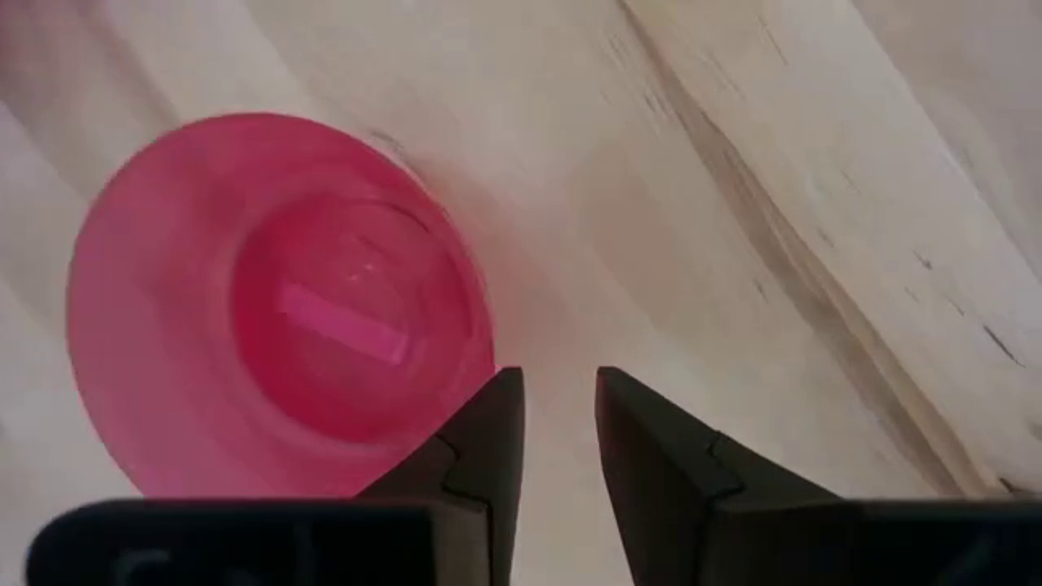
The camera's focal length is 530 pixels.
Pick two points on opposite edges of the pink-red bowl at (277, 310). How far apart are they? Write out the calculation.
Actual span ≈ 11.5 cm
Edge pixels: (69, 306), (487, 306)
Span in pixels = 487 - 69 = 418 px
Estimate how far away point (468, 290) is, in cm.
16.8
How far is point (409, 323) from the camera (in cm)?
17.1
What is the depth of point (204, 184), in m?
0.15
